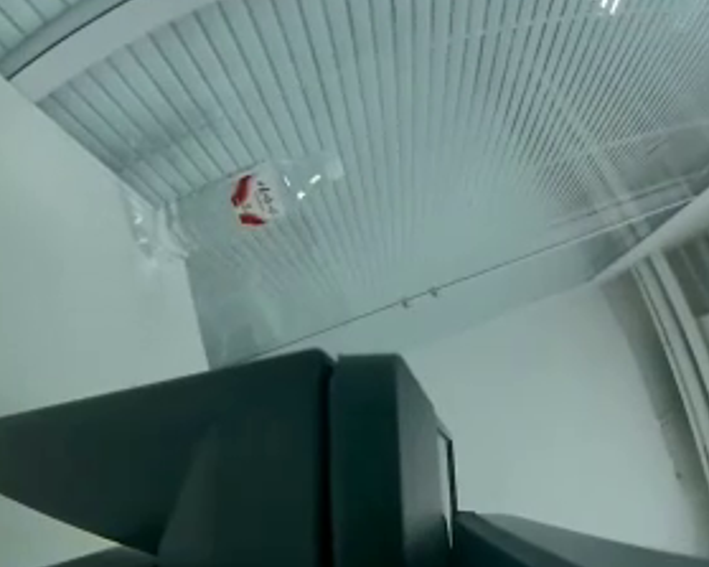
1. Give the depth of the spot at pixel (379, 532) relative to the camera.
approx. 6.8 centimetres
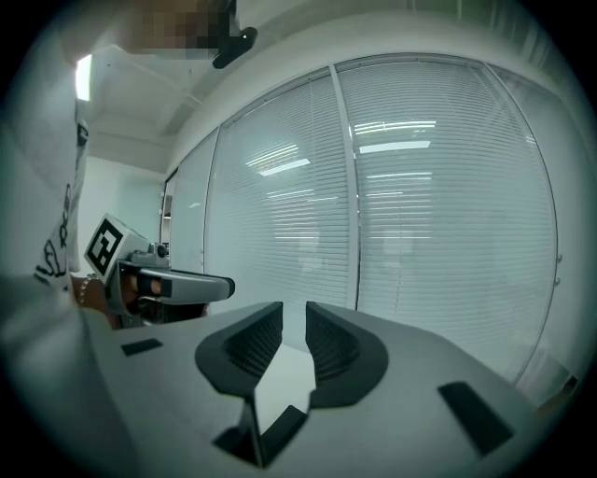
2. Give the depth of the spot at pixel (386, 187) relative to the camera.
approx. 48.1 centimetres
